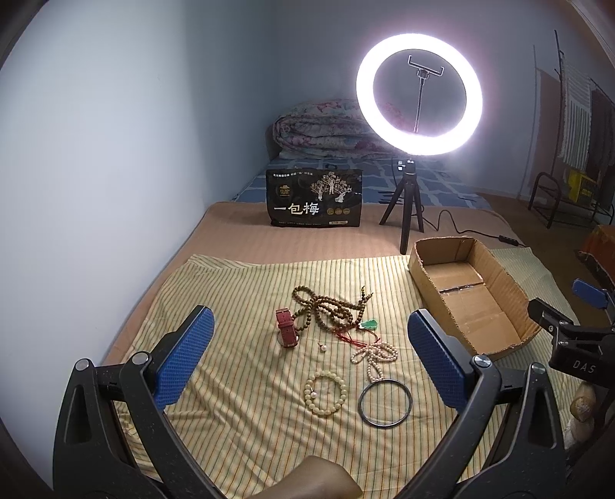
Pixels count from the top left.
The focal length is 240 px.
Given that the striped yellow cloth at column 231, row 284 won't move, must the small loose pearl go left or right to reach it? Left
Tell me whether the black printed bag at column 314, row 198 has to head closer to the camera or farther from the camera to reach the small loose pearl. Closer
Quick check: is the black printed bag at column 314, row 198 less than 7 cm wide? (Y/N) N
